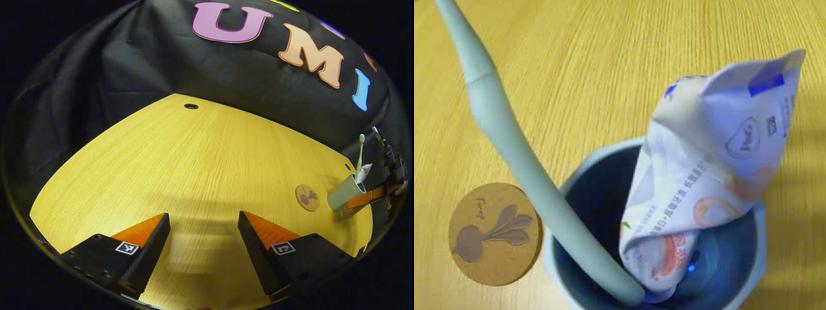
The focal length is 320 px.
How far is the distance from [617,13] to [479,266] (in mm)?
277

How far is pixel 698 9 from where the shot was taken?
10.39 inches

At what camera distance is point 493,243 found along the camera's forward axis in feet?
0.658

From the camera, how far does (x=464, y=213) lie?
0.215 meters

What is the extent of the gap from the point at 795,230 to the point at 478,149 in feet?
0.798

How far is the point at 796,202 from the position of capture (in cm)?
17.2

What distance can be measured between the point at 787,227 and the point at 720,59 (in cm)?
15.5

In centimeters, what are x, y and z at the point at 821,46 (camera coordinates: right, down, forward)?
(17.8, -11.7, 22.3)

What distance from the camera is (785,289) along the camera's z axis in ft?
0.492

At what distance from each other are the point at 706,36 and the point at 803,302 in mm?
243

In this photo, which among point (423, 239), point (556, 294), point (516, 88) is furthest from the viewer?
point (516, 88)

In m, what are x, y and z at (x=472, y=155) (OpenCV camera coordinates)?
(-0.122, -0.002, 0.236)

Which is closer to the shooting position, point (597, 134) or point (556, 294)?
point (556, 294)

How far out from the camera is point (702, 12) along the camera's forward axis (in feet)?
0.855

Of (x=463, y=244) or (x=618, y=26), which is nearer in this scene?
(x=463, y=244)

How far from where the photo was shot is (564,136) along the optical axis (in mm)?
225

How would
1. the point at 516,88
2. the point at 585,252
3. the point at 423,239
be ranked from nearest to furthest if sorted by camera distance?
the point at 585,252 → the point at 423,239 → the point at 516,88

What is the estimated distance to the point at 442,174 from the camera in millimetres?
234

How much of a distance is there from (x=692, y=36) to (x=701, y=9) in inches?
1.90

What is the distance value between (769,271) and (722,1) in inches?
10.93

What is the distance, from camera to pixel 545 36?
28.1 cm

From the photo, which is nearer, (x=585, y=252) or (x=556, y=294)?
(x=585, y=252)

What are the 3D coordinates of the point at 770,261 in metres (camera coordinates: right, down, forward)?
(0.089, 0.072, 0.160)
